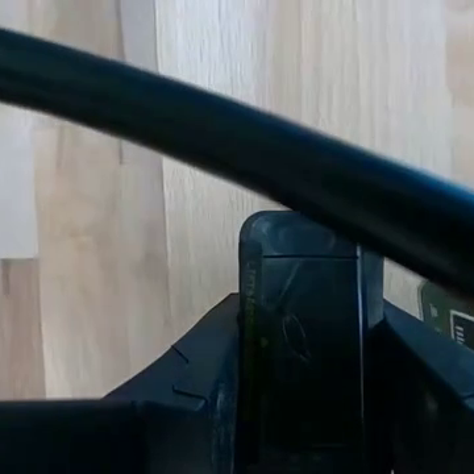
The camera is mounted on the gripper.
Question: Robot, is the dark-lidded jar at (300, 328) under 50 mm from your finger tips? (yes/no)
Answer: yes

